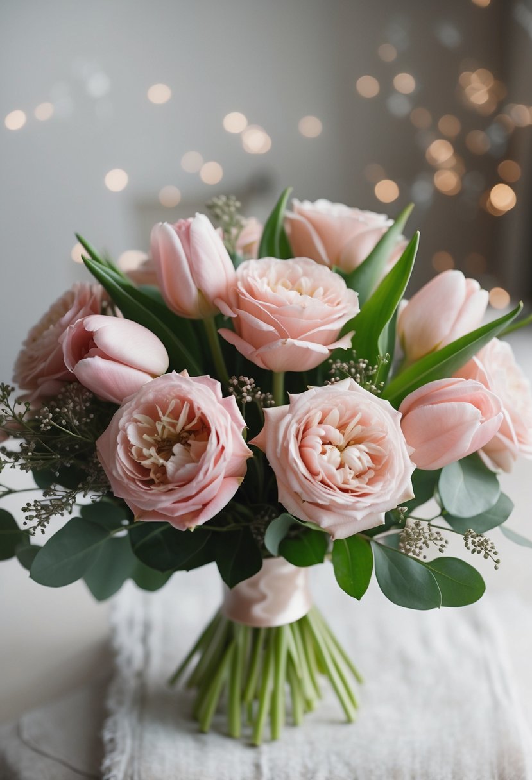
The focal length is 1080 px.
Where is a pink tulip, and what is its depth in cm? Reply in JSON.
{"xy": [112, 356], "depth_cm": 57.3}
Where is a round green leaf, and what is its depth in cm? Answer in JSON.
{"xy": [68, 553], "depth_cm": 64.8}
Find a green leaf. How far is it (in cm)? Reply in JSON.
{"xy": [445, 360], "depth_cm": 61.8}
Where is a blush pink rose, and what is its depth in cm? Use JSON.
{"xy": [337, 457], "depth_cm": 55.3}
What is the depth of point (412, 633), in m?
0.834
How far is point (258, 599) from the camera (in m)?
0.695
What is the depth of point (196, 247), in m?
0.588
